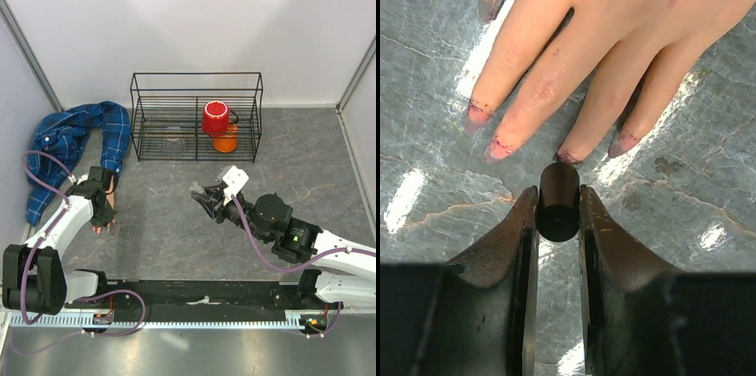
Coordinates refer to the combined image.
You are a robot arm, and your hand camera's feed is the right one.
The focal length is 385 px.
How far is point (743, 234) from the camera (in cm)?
20.1
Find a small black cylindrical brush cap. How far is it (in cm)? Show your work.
Pixel: (559, 210)
Edges: (539, 202), (579, 202)
Size in the image = 579 - 539 = 40 px
Real size ≈ 1.4 cm
Depth = focal length * real size / size in the image = 385 * 1.4 / 40 = 13.5 cm
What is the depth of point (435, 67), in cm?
17.3
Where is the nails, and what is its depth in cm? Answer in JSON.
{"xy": [498, 150], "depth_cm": 17.5}
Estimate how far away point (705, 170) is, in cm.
18.6
